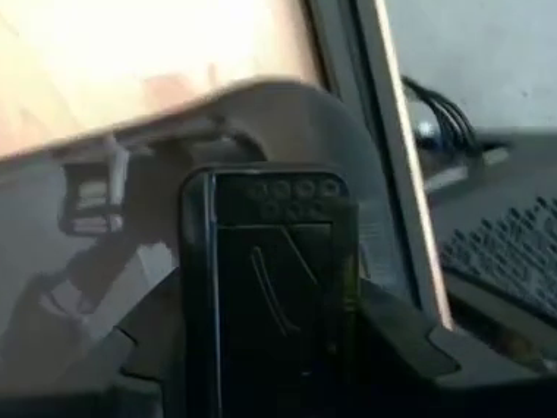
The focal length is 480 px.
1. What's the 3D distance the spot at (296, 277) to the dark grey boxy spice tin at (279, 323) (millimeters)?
Around 8 millimeters
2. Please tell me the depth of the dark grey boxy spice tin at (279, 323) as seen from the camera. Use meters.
Around 0.082 meters
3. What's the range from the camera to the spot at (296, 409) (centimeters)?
Around 8.2 centimeters
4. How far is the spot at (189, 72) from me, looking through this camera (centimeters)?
Around 17.1 centimeters
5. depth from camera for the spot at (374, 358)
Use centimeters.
Around 7.4 centimeters
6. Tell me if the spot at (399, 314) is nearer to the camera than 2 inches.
No
